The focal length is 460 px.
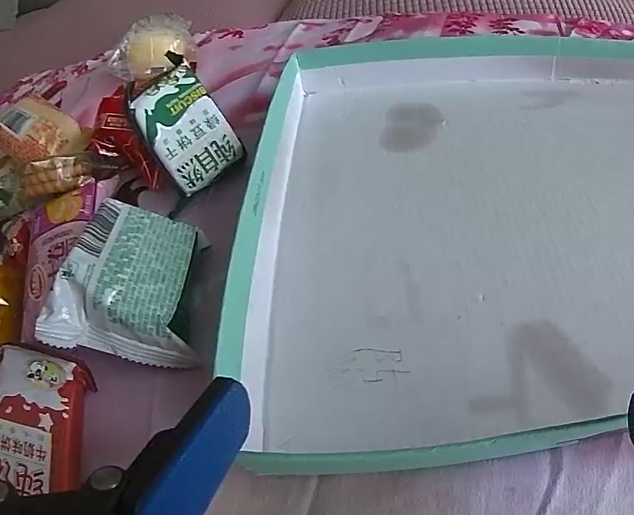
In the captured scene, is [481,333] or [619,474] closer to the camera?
[619,474]

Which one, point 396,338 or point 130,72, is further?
point 130,72

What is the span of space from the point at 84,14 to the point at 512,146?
0.741 metres

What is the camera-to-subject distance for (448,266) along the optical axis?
0.178 metres

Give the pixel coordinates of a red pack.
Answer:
(33, 421)

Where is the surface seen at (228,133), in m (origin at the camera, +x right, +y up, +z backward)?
(-0.049, 0.064, -0.235)

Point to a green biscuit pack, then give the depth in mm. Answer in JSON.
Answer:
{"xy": [188, 140], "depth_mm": 228}

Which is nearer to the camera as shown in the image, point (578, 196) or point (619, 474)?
point (619, 474)

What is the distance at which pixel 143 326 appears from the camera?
0.163 m

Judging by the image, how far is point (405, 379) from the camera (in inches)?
6.04

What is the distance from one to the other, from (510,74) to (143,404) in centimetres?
27.1

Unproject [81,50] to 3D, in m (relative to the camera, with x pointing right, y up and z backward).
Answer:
(-0.326, 0.257, -0.501)

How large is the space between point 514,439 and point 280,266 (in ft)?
0.387

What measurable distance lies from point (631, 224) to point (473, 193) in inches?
2.98

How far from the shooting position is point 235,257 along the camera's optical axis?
0.548ft

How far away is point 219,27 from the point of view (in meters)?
0.463

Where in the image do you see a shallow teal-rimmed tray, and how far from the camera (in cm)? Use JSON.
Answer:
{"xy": [249, 242], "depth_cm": 17.7}

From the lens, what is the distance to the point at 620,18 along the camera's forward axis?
308 millimetres

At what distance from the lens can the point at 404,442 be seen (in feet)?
0.459

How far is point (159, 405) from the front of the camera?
0.171 meters
